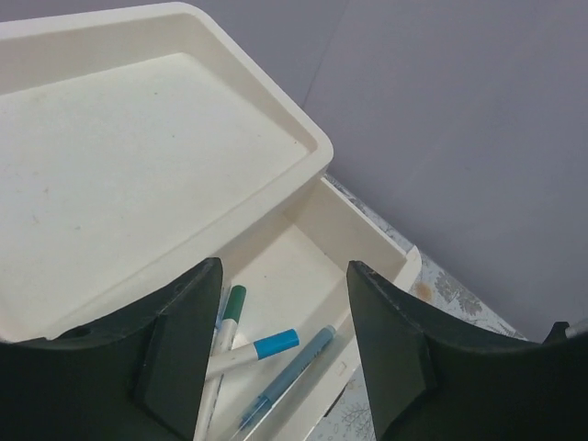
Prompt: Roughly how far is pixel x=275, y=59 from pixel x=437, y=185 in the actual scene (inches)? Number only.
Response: 14.4

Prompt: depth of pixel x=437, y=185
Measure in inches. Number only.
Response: 23.8

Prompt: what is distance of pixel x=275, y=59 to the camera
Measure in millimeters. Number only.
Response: 654

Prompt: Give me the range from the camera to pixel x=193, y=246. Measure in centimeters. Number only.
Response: 21.0

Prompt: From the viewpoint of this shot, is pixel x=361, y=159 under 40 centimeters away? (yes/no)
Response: no

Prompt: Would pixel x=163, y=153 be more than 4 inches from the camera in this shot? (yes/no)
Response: yes

